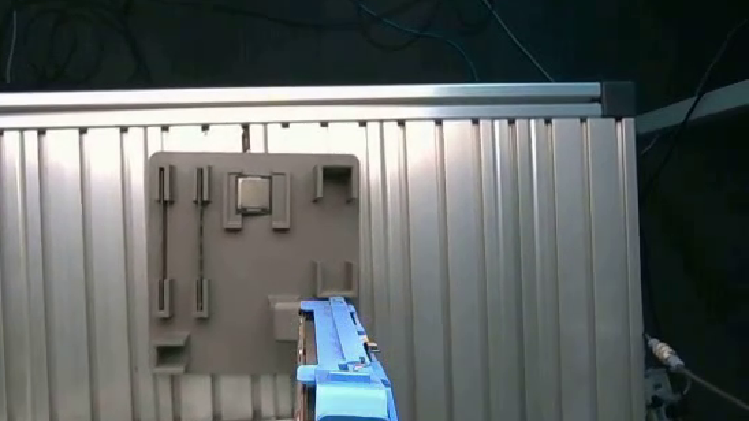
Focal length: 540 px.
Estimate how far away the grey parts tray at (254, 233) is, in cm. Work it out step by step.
Physical span ≈ 21.5 cm
Edges: (253, 155), (253, 372)
Apparent span = 372 − 155 = 217 px
Distance from the camera = focal length × physical span / apparent span = 540 × 21.5 / 217 = 53.5 cm
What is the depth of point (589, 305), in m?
0.572
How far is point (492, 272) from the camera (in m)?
0.564
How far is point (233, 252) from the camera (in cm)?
53.3
